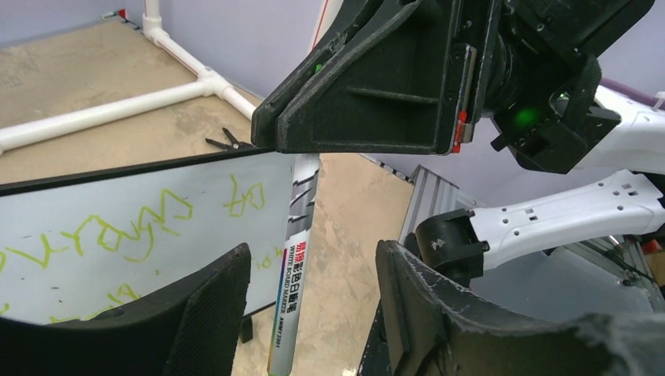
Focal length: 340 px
Q: Would a 5 inches advance of the TCP along its approach vector fall short of the whiteboard at (111, 231)? Answer yes or no.
A: no
Q: Operator question: is the whiteboard at (111, 231) to the gripper's left in this view? Answer yes or no.
A: yes
Q: Robot, is the marker at (308, 162) under 4 inches from your finger tips? Answer yes or no.
A: yes
